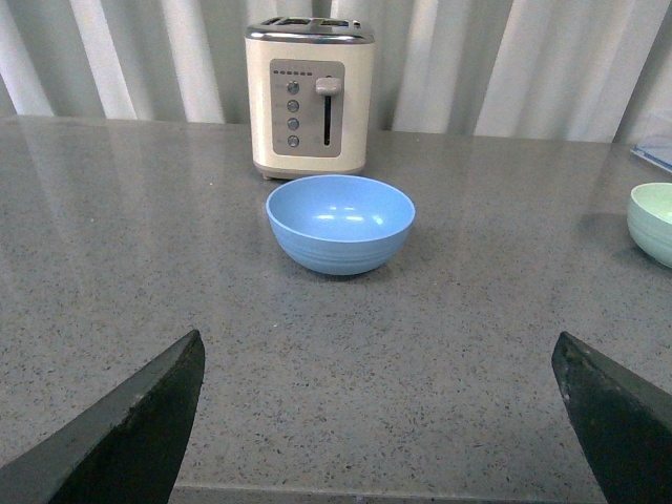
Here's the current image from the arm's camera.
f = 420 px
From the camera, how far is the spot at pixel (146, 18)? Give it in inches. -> 28.3 in
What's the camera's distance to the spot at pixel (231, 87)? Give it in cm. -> 77.2 cm
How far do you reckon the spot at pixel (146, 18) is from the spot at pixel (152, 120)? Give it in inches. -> 7.2 in
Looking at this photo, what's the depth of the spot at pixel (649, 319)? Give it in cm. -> 34.3 cm
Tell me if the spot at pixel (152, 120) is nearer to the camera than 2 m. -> yep
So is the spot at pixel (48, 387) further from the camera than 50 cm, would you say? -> nope
